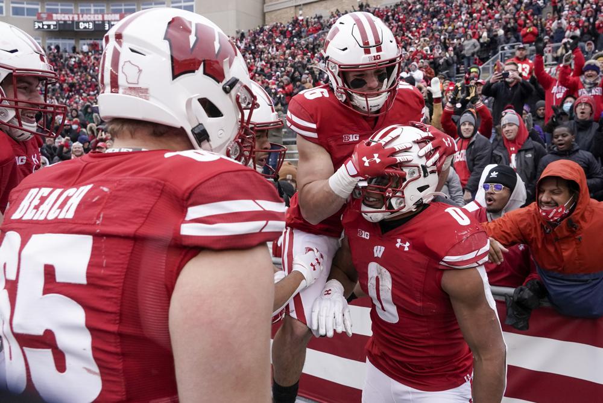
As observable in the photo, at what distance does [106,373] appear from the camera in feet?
3.28

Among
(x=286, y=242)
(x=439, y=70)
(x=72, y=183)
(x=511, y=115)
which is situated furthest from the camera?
(x=439, y=70)

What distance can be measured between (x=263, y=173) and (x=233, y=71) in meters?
2.37

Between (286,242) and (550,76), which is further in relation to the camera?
(550,76)

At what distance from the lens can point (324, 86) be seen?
9.43 feet

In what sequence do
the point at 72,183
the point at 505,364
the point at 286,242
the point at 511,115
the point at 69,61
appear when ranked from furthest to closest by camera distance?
the point at 69,61
the point at 511,115
the point at 286,242
the point at 505,364
the point at 72,183

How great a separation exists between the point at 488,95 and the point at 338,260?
21.2 feet

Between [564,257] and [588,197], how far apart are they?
1.45ft

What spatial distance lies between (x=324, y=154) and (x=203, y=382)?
1.89 m

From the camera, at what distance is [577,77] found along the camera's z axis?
8.30m

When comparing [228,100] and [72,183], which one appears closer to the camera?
[72,183]

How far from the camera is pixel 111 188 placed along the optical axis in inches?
40.6

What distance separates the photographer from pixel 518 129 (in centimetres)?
594

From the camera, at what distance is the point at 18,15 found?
141 ft

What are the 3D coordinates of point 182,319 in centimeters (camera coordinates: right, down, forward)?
(-22, 22, 93)

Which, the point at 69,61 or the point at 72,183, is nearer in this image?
the point at 72,183

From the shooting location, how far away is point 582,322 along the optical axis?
2.98 meters

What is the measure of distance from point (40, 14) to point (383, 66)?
48.5 m

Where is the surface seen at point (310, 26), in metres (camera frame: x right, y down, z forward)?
(0.59, -10.98, 31.31)

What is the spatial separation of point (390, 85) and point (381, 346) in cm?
139

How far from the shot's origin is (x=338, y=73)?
2.65 metres

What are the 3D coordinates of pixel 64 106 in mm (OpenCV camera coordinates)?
(-1400, -562, 2932)

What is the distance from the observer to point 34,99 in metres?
3.00
